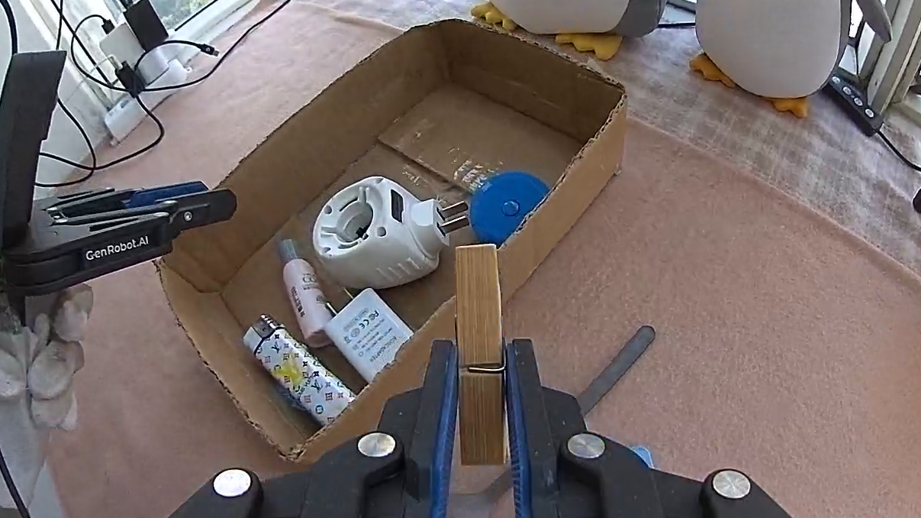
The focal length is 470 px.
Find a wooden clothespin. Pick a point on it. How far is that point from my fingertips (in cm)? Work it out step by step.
Where the fingertips would meet: pixel (484, 362), depth: about 12.9 cm
Wooden clothespin: pixel (480, 316), depth: about 11.9 cm
Ahead = object depth - fingertip depth = 11.9 - 12.9 = -1.0 cm
Right of the fingertips: about -0.1 cm
Down from the fingertips: about -1.5 cm
Straight-line distance = sqrt(ahead^2 + right^2 + down^2) = sqrt((-1.0)^2 + (-0.1)^2 + (-1.5)^2) = 1.8 cm
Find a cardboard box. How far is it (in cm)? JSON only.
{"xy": [455, 102], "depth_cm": 34.7}
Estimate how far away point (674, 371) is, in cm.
22.1
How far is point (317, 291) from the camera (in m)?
0.255
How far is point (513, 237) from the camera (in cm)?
20.8
